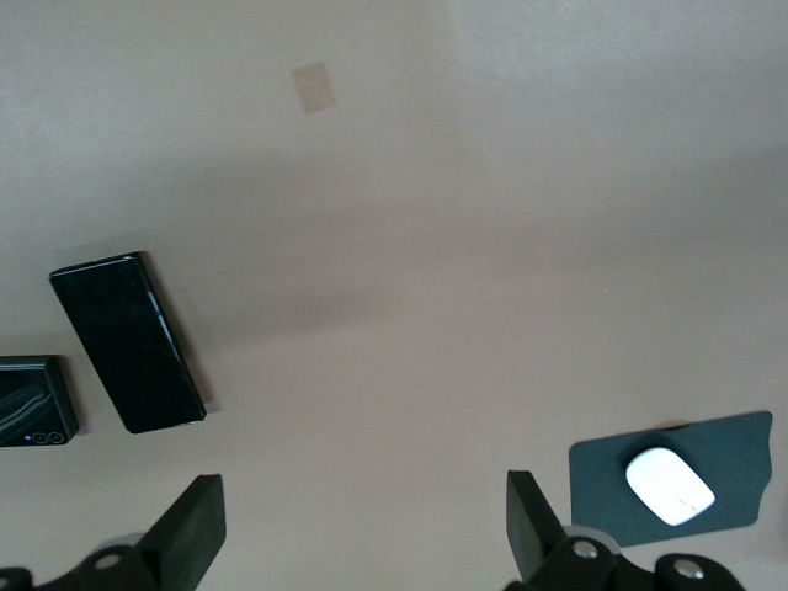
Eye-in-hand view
Would the hand remain short of the long black phone at pixel 127,341 following a 140 mm forward move along its axis?
a. No
b. Yes
=> b
How far above or below the gripper's pointing line is the long black phone at pixel 127,341 in the wrist camera image (millimetres)?
=> up: 9 mm
Does the small black phone at pixel 35,400 lie closer than 800 mm to the tips of the claw?
a. No
b. Yes
=> b
need to line the fingers up with the long black phone at pixel 127,341, which way, left or right?
a. right
b. left
=> b
